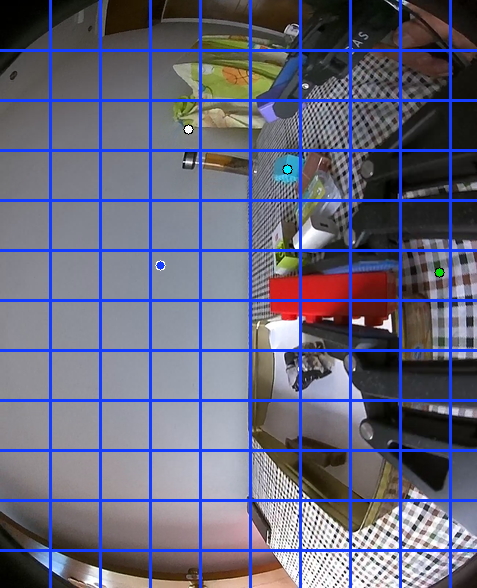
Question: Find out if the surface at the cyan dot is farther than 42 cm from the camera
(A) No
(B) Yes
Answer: A

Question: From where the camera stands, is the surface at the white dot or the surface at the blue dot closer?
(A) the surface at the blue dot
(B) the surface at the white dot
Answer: A

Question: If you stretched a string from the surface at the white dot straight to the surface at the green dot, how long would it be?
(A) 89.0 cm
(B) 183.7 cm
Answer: A

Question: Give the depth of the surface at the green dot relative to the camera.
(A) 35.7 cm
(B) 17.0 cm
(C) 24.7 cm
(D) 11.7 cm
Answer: D

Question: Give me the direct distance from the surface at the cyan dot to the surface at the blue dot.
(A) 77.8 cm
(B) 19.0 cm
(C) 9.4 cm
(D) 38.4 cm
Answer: D

